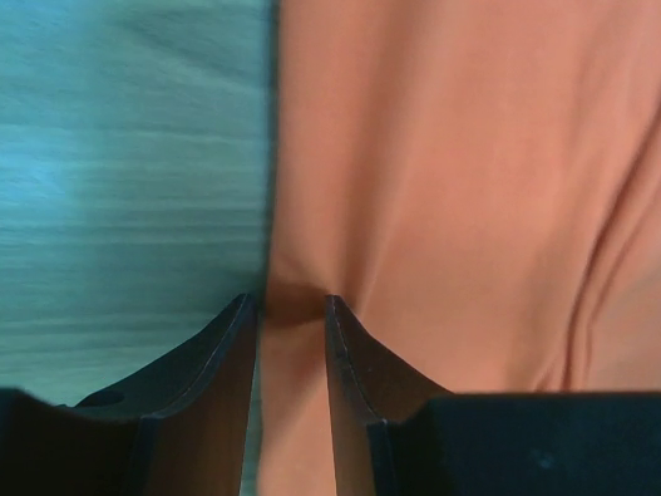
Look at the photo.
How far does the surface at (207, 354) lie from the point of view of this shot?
9 centimetres
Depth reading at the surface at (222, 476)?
9 centimetres
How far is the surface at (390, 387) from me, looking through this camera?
8 centimetres
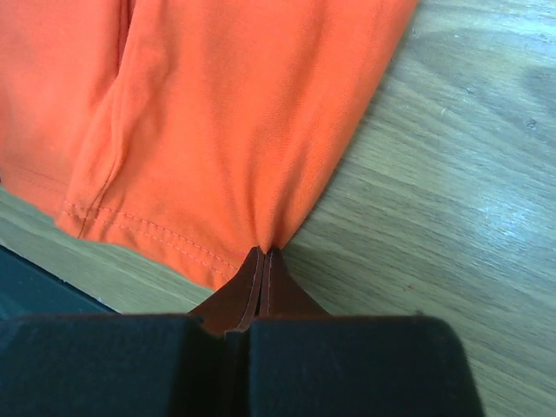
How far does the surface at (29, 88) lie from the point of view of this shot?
17 centimetres
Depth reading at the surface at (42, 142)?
17 centimetres
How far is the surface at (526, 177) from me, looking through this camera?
11 centimetres
